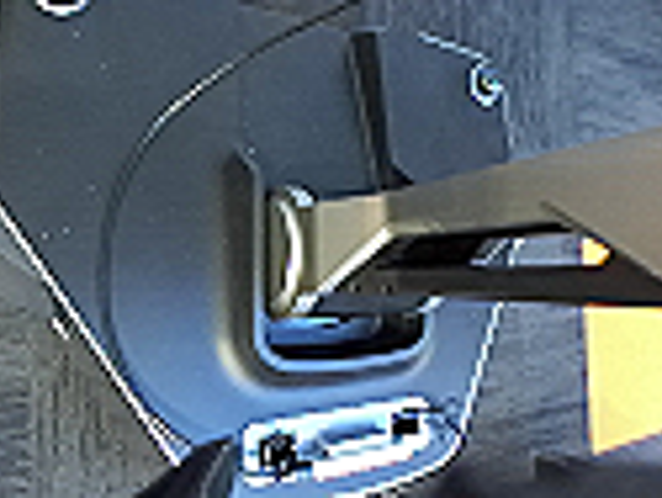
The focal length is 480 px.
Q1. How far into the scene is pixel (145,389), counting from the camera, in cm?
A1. 41.0

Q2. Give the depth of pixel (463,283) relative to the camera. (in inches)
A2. 11.6

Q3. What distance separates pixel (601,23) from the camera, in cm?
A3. 141.1

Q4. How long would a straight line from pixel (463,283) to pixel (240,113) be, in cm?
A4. 32.3

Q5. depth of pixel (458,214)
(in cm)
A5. 29.3

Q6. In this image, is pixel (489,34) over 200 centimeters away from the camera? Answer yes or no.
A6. no

